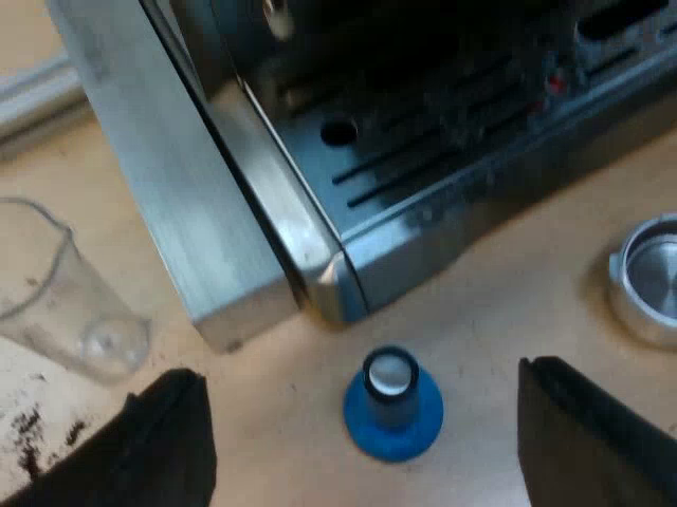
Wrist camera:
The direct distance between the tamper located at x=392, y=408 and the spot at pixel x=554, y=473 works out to 6.4 inches.
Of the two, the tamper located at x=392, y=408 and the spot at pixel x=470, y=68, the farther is the spot at pixel x=470, y=68.
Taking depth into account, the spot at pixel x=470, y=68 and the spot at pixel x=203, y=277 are 6.2 inches apart.
